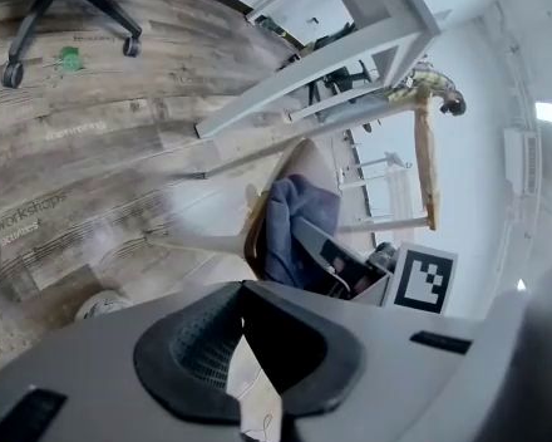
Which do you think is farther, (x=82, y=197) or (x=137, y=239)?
(x=137, y=239)

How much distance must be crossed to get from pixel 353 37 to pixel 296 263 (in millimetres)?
465

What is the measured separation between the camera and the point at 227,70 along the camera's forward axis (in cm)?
77.5

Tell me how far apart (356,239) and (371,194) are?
4.616 feet

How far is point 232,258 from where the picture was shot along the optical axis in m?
0.74

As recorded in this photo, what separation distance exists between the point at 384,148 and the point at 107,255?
12.958 ft

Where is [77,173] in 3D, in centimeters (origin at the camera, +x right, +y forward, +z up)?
(-48.3, 30.1, 10.0)

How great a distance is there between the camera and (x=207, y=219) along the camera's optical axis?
0.65m

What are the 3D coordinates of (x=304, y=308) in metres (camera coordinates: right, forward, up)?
(0.013, 0.084, -0.039)

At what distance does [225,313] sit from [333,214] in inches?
8.28

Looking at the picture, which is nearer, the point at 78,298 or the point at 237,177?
the point at 78,298

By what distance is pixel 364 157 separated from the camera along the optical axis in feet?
11.14

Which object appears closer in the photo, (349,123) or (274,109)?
(349,123)

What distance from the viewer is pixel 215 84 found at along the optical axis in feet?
2.30

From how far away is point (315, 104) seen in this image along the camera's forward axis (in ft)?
3.86

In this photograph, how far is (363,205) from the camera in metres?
3.60

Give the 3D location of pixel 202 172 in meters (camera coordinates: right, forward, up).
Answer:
(-0.265, 0.636, 0.174)

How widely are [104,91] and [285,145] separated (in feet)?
1.83

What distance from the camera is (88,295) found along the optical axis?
0.32 m

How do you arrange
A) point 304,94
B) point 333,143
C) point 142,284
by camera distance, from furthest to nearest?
point 333,143
point 304,94
point 142,284

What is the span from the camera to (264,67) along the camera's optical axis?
1.09 m

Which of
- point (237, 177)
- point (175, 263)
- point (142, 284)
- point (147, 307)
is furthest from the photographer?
point (237, 177)

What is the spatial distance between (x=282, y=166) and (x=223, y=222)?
46.2 cm
